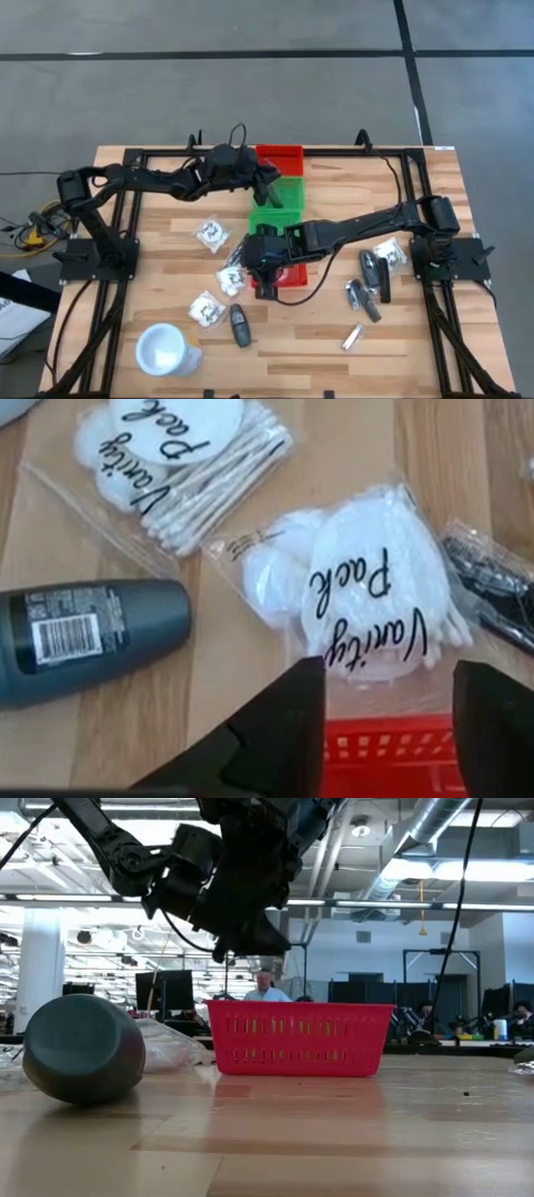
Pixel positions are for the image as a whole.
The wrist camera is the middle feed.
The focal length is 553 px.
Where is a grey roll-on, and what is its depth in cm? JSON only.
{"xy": [23, 640], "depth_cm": 20.1}
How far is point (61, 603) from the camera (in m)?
0.210
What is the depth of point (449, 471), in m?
0.260
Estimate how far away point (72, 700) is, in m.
0.230
